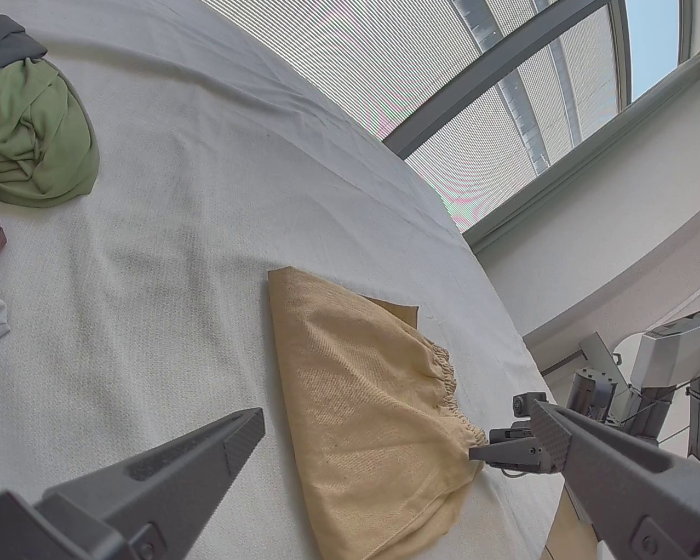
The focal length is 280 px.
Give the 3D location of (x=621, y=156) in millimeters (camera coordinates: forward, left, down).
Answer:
(1347, -1911, -885)

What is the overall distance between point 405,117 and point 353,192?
1039 mm

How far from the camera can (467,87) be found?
3.693ft

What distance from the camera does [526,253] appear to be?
1.803 meters

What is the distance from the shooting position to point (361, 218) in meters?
0.510

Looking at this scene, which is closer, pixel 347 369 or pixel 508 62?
pixel 347 369

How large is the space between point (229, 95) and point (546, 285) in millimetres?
2047

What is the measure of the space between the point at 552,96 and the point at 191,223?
6.253ft

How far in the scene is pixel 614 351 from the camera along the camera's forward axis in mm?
1733

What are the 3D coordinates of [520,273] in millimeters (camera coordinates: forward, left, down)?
(1812, -1220, -39)

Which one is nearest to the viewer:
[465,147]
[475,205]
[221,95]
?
[221,95]

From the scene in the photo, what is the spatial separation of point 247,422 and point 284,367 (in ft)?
0.423

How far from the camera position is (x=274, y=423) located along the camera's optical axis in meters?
0.195

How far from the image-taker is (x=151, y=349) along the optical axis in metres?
0.165

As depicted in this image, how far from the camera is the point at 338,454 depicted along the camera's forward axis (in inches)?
7.06

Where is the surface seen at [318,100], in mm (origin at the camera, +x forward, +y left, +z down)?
(825, 116, -576)

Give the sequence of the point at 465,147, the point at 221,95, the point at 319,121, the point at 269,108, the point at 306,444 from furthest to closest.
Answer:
the point at 465,147, the point at 319,121, the point at 269,108, the point at 221,95, the point at 306,444

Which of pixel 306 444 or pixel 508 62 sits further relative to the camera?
pixel 508 62

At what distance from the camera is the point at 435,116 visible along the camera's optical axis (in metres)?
1.232

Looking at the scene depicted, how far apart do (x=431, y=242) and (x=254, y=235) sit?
0.597 m

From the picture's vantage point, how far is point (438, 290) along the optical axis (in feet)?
1.921

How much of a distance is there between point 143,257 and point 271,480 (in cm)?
18.1

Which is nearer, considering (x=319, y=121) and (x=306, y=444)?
(x=306, y=444)
